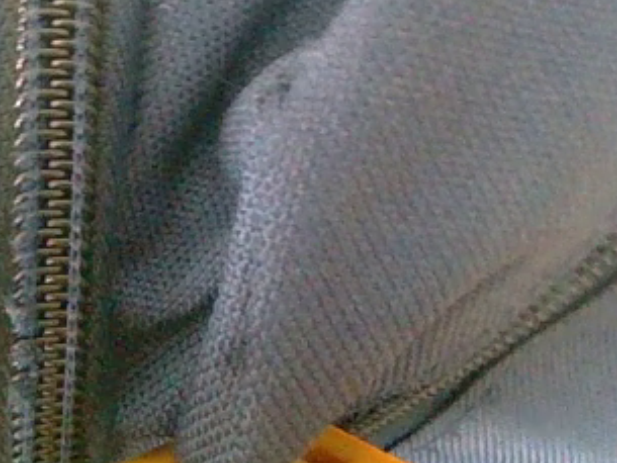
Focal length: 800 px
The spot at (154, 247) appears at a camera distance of 3.5 inches.
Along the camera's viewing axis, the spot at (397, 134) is 3.1 inches out.
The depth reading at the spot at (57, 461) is 3.7 inches.
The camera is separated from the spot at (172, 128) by 3.4 inches.
